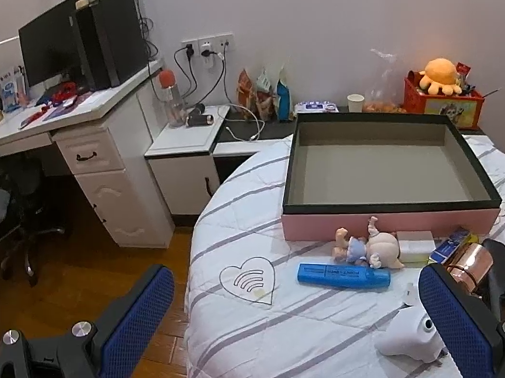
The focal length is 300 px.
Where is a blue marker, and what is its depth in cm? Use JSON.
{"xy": [344, 276], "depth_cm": 30.9}
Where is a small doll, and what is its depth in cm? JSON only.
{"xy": [368, 249], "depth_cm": 32.4}
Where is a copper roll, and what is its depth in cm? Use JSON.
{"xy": [469, 265], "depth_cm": 26.6}
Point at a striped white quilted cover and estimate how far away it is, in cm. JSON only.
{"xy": [301, 344], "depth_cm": 26.1}
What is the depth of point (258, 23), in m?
1.152
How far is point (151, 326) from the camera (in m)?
0.084
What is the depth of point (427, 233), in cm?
34.1
